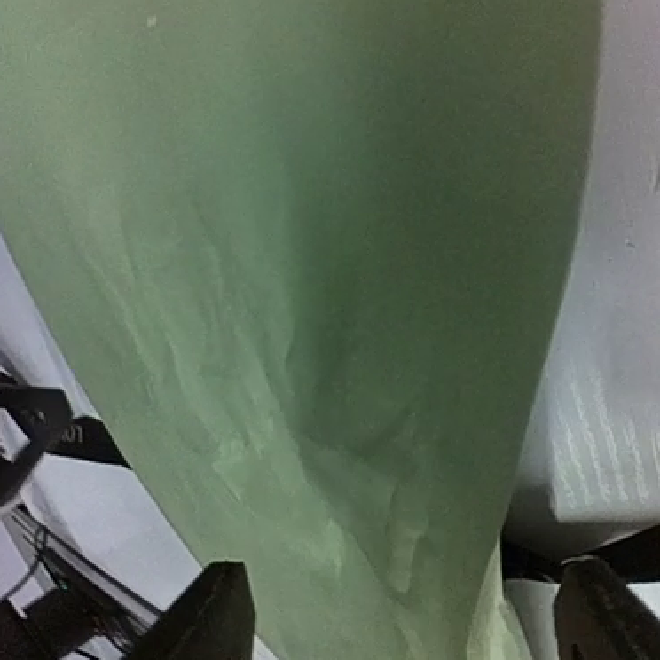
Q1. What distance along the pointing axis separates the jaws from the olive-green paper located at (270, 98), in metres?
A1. 0.088 metres.

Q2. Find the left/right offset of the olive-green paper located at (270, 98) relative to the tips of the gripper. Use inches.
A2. 1.4 inches to the left.

